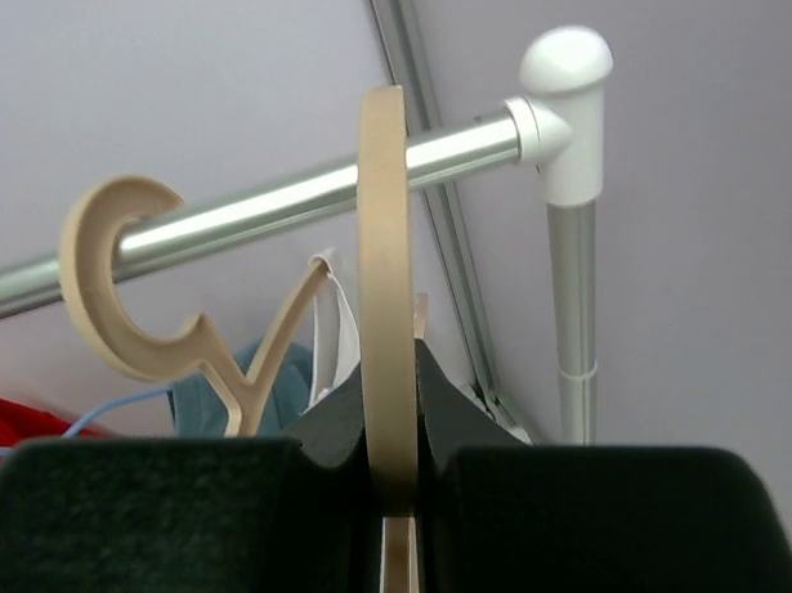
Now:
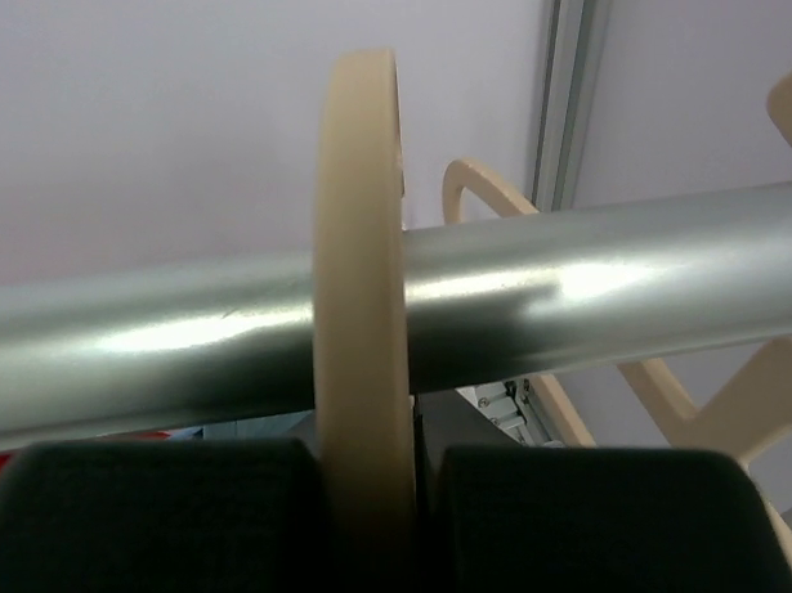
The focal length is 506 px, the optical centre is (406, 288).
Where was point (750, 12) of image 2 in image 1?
[487, 76]
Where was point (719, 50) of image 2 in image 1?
[485, 100]
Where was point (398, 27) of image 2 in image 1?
[286, 126]
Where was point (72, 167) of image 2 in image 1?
hidden
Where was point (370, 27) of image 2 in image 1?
[266, 130]
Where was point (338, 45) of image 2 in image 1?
[246, 146]
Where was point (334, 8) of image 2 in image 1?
[237, 123]
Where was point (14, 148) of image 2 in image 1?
[45, 251]
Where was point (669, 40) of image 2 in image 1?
[463, 98]
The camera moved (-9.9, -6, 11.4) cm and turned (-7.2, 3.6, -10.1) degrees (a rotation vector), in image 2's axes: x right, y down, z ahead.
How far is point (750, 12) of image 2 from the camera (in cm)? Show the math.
Same point in image 1: (487, 76)
Lens distortion: small
With the camera's turn undone = (487, 76) rotated by (7.2, -3.6, 10.1) degrees = (502, 16)
Shift in x = 502 - 750 = -248 px
Pixels from centre = 502 - 406 = 96 px
Depth = (focal length * move right - pixels from centre * move ahead) / shift = (506 * (-9.9) - 96 * 11.4) / (-248) = (-5009.4 - 1094.4) / (-248) = -6103.8 / (-248) = 24.6 cm
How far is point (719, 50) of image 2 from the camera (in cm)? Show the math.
Same point in image 1: (485, 100)
Lens distortion: small
With the camera's turn undone = (485, 100) rotated by (7.2, -3.6, 10.1) degrees = (495, 42)
Shift in x = 495 - 719 = -224 px
Pixels from centre = 495 - 406 = 89 px
Depth = (focal length * move right - pixels from centre * move ahead) / shift = (506 * (-9.9) - 89 * 11.4) / (-224) = (-5009.4 - 1014.6) / (-224) = -6024 / (-224) = 26.9 cm
